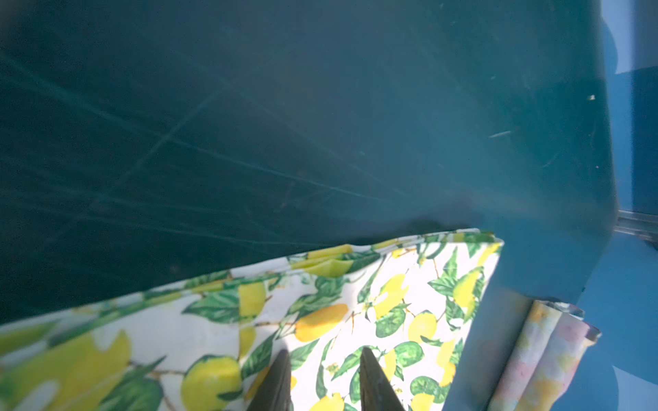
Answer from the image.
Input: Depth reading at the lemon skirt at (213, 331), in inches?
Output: 2.7 in
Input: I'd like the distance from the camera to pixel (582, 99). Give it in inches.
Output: 7.4 in
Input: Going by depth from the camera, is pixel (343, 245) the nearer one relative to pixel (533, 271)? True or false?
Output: True
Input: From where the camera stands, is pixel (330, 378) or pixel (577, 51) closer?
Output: Pixel (330, 378)
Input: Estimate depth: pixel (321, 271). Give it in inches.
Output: 3.4 in
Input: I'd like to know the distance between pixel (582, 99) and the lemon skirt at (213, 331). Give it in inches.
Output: 11.7 in
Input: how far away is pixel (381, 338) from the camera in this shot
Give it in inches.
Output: 4.6 in
